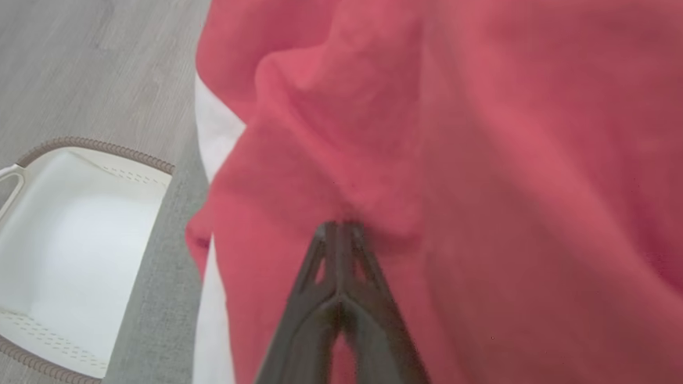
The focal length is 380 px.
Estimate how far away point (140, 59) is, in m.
0.721
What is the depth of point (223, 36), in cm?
12.1
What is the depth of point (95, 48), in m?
0.741
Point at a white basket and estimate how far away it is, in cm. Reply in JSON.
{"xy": [44, 271], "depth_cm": 47.2}
